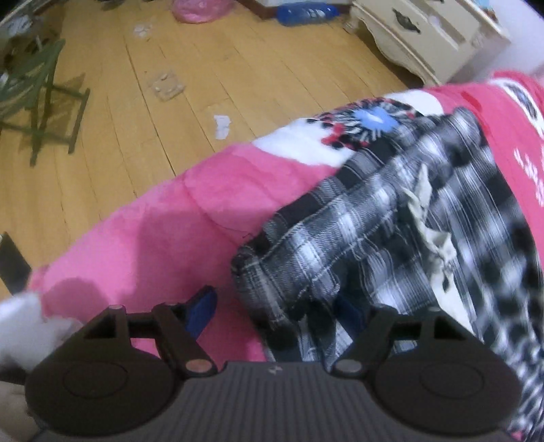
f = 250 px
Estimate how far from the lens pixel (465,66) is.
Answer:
55.1 centimetres.
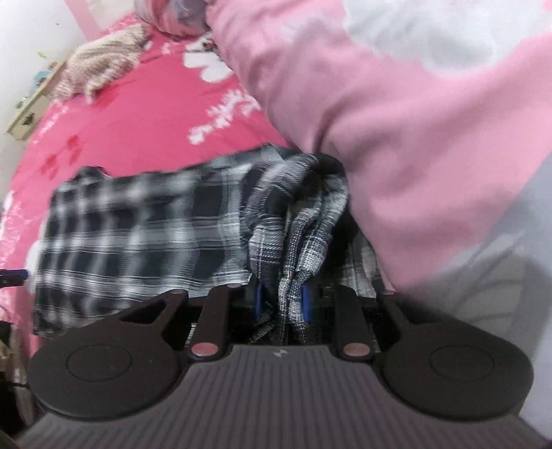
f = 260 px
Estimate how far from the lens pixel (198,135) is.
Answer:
25.3 centimetres.
